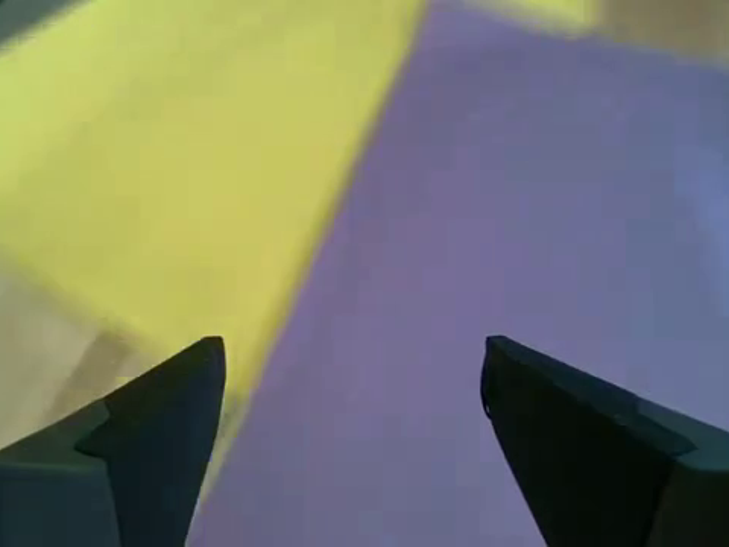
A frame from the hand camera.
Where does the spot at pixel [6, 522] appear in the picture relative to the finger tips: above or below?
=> Below
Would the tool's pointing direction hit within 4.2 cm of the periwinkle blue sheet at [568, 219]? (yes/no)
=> No
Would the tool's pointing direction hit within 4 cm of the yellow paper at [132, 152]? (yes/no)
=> No
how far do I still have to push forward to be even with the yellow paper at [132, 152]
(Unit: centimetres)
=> 11.9 cm
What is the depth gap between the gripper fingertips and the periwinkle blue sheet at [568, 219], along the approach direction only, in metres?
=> 0.090 m
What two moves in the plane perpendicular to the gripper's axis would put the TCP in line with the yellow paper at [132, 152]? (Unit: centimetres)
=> Left: 8.7 cm, then up: 3.1 cm
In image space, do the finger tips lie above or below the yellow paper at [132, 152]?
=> Below
